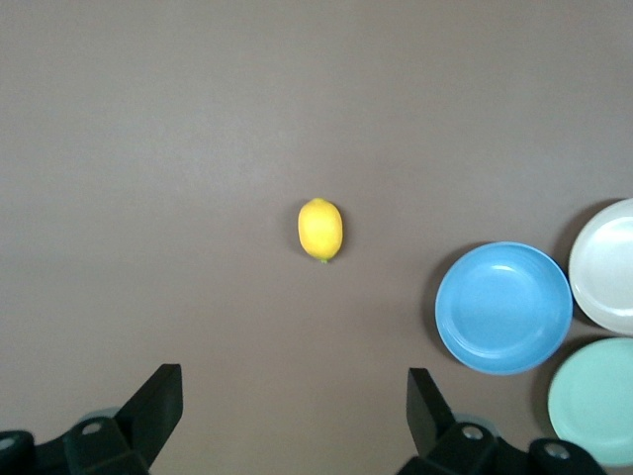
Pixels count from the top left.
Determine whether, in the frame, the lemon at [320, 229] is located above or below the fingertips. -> In the frame, the lemon at [320, 229] is above the fingertips.
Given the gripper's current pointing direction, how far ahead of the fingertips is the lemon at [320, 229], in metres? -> 0.363 metres more.
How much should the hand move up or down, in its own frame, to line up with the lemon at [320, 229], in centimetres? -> The gripper should go 4.8 centimetres up.
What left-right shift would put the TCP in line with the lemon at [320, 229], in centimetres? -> Something like 1.1 centimetres right.
